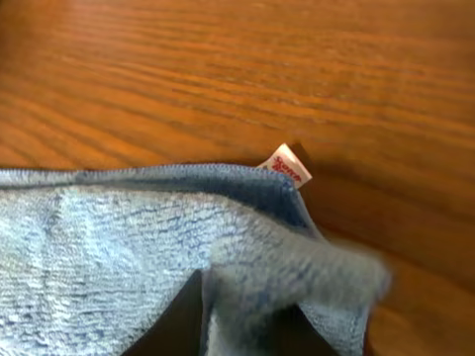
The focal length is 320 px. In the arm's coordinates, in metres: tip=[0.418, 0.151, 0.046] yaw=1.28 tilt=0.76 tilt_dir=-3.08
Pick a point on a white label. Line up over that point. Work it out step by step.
White label: at (285, 163)
Spot straight below the gripper: (269, 285)
Offset right in the image: about 0.009 m
Offset up in the image: about 0.057 m
Image right, in the arm's axes = (cos(yaw), sin(yaw)) = (cos(1.28), sin(1.28)) = (0.287, 0.958)
Image up, in the arm's axes = (-sin(yaw), cos(yaw)) = (-0.958, 0.287)
Move = offset right * image right + offset up * image up = 0.009 * (0.287, 0.958) + 0.057 * (-0.958, 0.287) = (-0.052, 0.025) m
Target = tip + move = (0.418, 0.151) + (-0.052, 0.025) = (0.366, 0.176) m
Distance to move = sqrt((-0.052)^2 + 0.025^2) = 0.058 m
Lined up before moving (within 0.02 m)? 0.058 >= 0.02, so no
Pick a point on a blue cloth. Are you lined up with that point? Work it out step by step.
Blue cloth: at (62, 252)
Spot straight below the gripper: (269, 285)
Offset right in the image: about -0.108 m
Offset up in the image: about 0.015 m
Image right, in the arm's axes = (cos(yaw), sin(yaw)) = (cos(1.28), sin(1.28)) = (0.287, 0.958)
Image up, in the arm's axes = (-sin(yaw), cos(yaw)) = (-0.958, 0.287)
Move = offset right * image right + offset up * image up = -0.108 * (0.287, 0.958) + 0.015 * (-0.958, 0.287) = (-0.045, -0.099) m
Target = tip + move = (0.418, 0.151) + (-0.045, -0.099) = (0.373, 0.052) m
Distance to move = sqrt((-0.045)^2 + (-0.099)^2) = 0.109 m
Lined up (within 0.02 m)? 0.109 >= 0.02, so no
